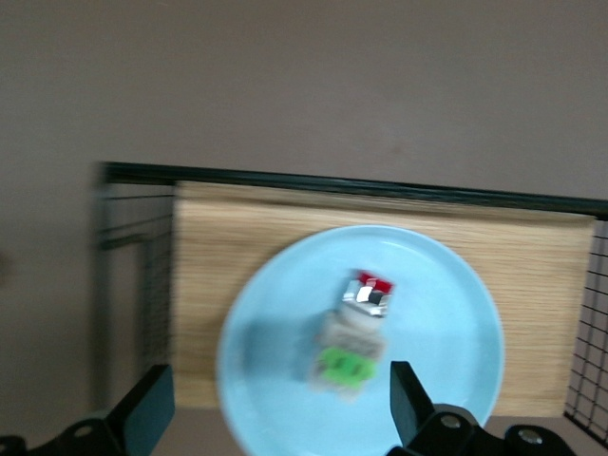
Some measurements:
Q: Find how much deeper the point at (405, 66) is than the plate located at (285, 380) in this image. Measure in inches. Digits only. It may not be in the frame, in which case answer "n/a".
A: 5.1
